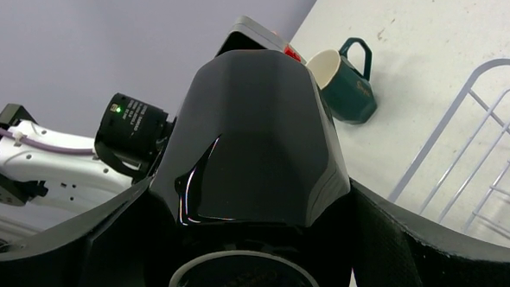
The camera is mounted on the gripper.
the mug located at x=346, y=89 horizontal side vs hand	right
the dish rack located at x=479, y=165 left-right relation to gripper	right
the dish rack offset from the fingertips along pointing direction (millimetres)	124
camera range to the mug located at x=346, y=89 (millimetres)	483
